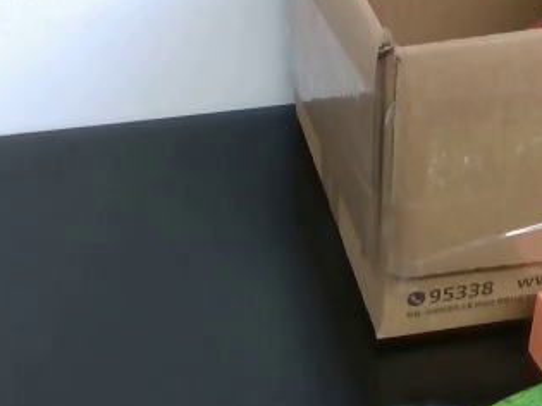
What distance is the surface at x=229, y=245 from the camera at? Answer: Close to 21.0 inches.
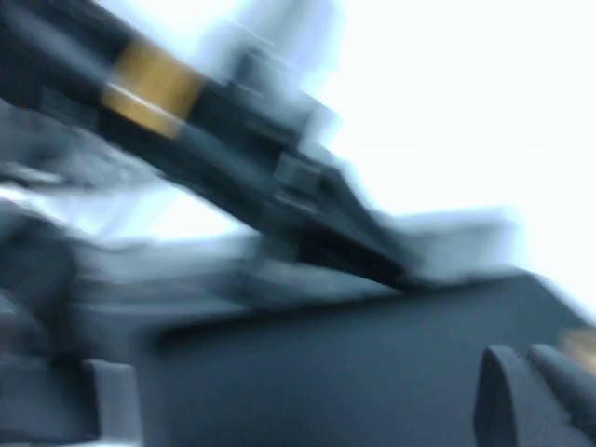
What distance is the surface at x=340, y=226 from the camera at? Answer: Close to 11.5 inches.
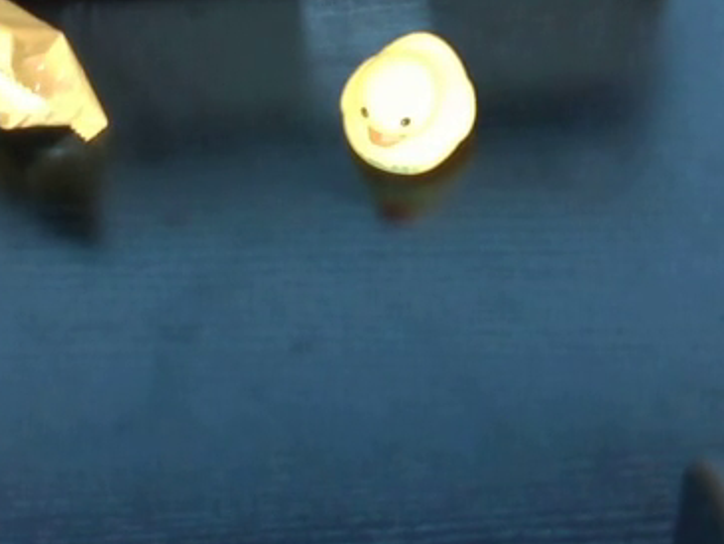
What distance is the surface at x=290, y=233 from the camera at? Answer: Close to 17.0 inches.
